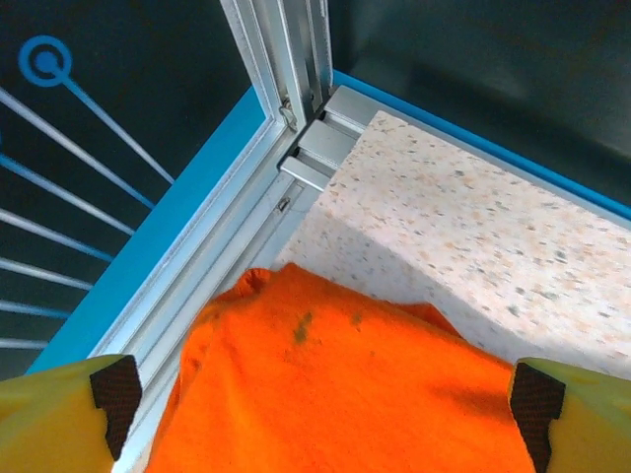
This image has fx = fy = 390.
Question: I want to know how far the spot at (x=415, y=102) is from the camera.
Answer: Looks like 0.224 m.

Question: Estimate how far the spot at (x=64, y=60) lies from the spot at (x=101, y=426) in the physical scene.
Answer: 0.131 m or so.

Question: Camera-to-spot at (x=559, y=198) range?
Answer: Approximately 0.189 m.

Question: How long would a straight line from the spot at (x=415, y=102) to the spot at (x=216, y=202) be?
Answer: It comes to 0.130 m.

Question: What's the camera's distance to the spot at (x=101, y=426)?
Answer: Estimated at 0.080 m.

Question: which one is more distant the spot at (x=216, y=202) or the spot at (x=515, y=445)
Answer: I think the spot at (x=216, y=202).

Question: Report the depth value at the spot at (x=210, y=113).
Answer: Roughly 0.222 m from the viewpoint.

